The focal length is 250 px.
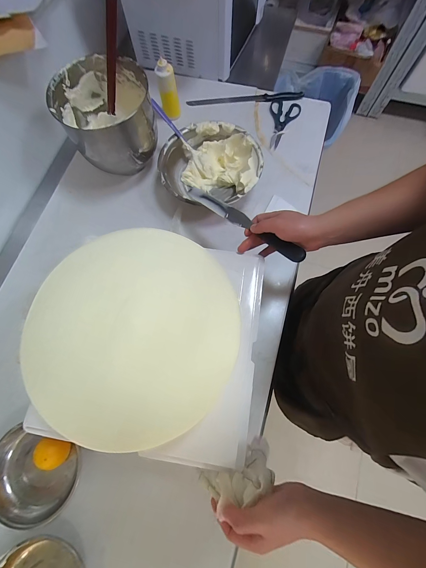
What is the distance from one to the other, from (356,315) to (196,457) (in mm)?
315

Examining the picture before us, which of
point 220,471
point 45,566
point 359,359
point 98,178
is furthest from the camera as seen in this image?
point 98,178

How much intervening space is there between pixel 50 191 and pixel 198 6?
61.7 cm

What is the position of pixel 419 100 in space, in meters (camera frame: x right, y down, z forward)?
(1.176, -1.046, 1.454)

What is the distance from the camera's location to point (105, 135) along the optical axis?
546 mm

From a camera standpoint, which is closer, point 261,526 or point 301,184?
point 261,526

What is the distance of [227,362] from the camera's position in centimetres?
36.4

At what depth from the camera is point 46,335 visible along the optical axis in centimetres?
35.4

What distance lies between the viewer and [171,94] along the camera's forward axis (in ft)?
2.254

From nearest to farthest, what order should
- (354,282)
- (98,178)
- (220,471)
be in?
(354,282)
(220,471)
(98,178)

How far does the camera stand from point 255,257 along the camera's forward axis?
503mm

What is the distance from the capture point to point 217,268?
389 millimetres

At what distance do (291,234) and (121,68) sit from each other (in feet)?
1.881

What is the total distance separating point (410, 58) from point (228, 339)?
6.823 ft

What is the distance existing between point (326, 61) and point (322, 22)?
0.161 meters

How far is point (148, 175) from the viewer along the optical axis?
75.1 centimetres

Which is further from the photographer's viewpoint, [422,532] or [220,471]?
[220,471]

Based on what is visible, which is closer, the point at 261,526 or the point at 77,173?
the point at 261,526

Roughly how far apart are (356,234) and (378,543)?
15.87 inches

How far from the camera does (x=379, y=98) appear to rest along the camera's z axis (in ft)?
5.293

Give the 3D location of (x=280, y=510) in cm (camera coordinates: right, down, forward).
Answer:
(8.9, 29.7, 33.5)

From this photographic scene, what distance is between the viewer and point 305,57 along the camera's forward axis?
145.9 cm

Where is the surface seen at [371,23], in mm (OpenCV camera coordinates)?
(810, -1331, 1299)
